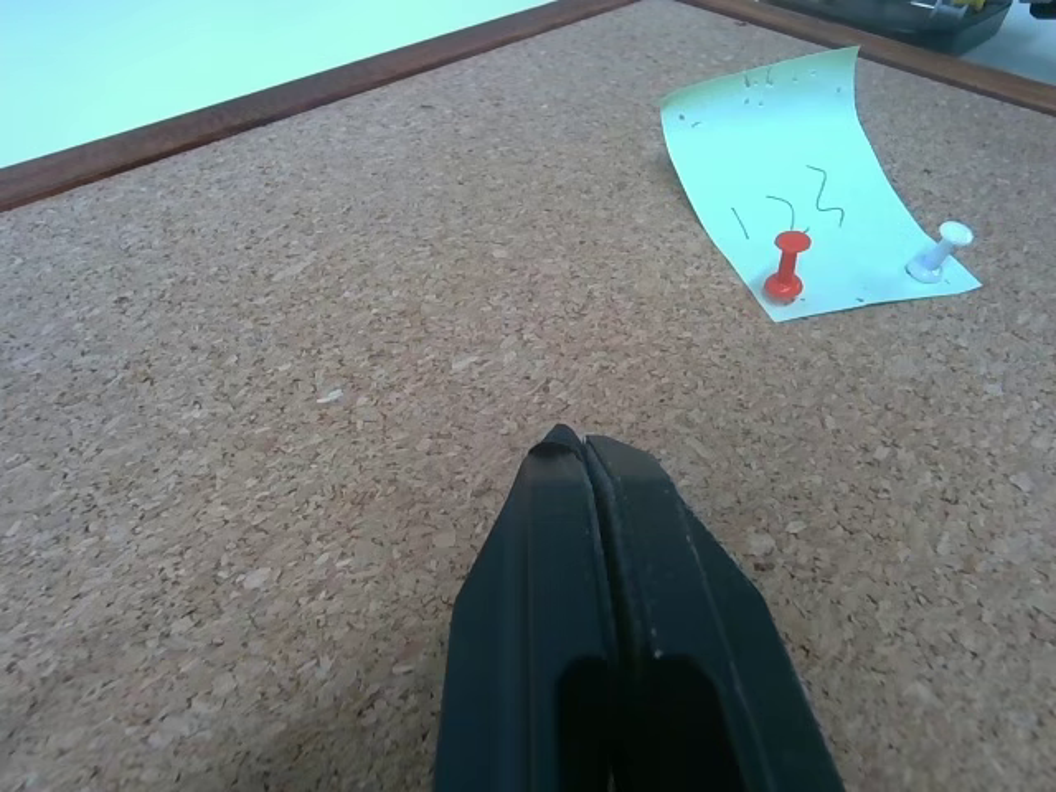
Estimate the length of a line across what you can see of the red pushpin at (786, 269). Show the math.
Physical size ≈ 1.5 cm
Edge pixels: (780, 303), (793, 231)
Apparent size = √((793 − 780)² + (303 − 231)²) = 73 px
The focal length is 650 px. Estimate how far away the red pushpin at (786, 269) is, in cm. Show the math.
Depth = focal length × physical size / apparent size = 650 × 1.5 / 73 = 13.4 cm
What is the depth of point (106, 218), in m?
0.156
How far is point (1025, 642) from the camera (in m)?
0.090
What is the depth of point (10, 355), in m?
0.125
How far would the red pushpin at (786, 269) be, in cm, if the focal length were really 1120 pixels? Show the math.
Depth = focal length × physical size / apparent size = 1120 × 1.5 / 73 = 23.0 cm
